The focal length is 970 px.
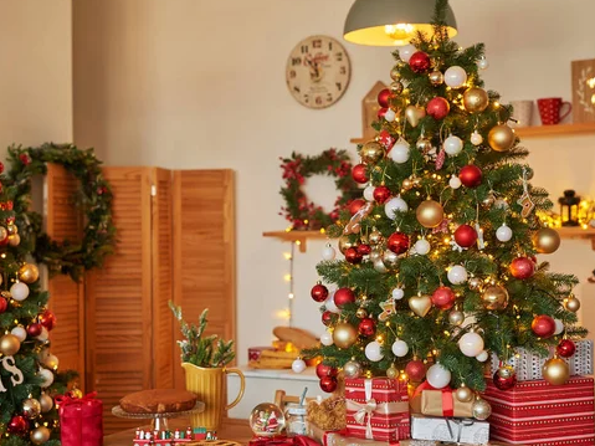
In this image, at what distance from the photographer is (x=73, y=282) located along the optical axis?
5.44 metres

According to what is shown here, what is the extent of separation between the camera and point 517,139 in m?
3.12

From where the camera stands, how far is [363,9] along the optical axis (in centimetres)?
415

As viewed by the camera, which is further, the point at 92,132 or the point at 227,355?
the point at 92,132

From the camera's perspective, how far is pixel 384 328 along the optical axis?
308 centimetres

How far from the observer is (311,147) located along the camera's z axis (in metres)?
5.91

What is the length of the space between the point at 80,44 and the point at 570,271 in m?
3.53

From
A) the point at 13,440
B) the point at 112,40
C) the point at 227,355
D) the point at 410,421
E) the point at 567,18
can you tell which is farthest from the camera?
the point at 112,40

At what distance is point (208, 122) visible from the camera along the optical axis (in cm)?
623

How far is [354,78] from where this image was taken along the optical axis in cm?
579

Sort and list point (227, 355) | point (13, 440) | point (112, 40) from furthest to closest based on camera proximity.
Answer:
point (112, 40) → point (13, 440) → point (227, 355)

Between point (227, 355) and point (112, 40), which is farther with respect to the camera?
point (112, 40)

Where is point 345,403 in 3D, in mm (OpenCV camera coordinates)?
(151, 560, 3024)

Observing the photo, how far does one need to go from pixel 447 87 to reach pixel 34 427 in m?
2.39

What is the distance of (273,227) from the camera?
6.03 m

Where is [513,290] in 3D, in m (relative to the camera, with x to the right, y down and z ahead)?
(0.67, 0.21, 3.01)

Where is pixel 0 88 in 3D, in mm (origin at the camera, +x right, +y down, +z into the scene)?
(-1526, -690, 4964)

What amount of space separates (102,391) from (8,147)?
5.15ft

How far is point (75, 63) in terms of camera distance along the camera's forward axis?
6.52 metres

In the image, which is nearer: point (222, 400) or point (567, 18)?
point (222, 400)

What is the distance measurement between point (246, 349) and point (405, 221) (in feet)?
10.4

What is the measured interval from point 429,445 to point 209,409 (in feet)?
2.75

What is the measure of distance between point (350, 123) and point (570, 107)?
1299mm
